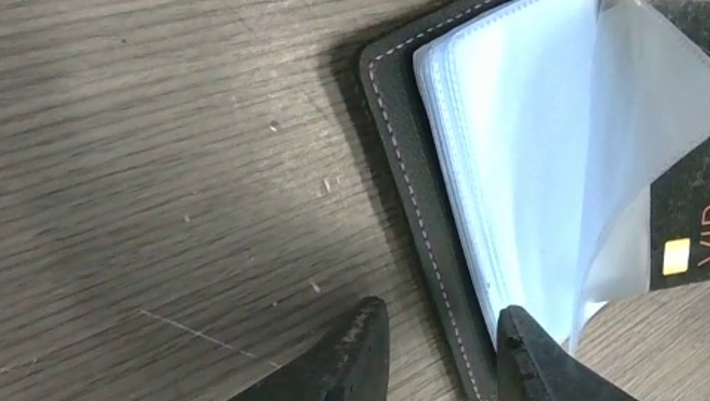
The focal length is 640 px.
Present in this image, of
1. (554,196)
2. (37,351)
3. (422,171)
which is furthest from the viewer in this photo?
(554,196)

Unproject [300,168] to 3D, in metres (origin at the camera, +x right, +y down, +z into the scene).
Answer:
(-0.010, -0.006, 0.134)

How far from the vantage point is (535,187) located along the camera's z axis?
15.6 centimetres

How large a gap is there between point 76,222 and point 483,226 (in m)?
0.083

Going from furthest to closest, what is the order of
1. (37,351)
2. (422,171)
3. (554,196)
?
(554,196) → (422,171) → (37,351)

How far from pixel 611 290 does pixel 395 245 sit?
0.073 m

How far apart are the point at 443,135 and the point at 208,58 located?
0.158 feet

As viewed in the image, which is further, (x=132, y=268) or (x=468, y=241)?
(x=468, y=241)

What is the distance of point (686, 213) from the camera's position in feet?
0.566

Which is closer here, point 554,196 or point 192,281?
point 192,281

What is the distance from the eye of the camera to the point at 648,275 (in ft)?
0.585

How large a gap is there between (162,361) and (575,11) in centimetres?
12.0

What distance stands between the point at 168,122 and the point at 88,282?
0.103 ft

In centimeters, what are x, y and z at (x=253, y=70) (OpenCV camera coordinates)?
(-1.8, -2.4, 12.6)

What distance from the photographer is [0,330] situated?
0.114 metres

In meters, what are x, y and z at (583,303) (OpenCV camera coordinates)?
(0.065, 0.029, 0.176)

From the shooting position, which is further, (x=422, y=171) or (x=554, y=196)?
(x=554, y=196)

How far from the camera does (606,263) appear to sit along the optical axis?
0.175 meters

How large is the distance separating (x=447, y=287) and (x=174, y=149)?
6.8 centimetres

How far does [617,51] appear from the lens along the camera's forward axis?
0.525ft

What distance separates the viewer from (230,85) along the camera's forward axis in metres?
0.124

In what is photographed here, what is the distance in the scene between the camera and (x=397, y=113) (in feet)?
0.435

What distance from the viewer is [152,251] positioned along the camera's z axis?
4.86 inches
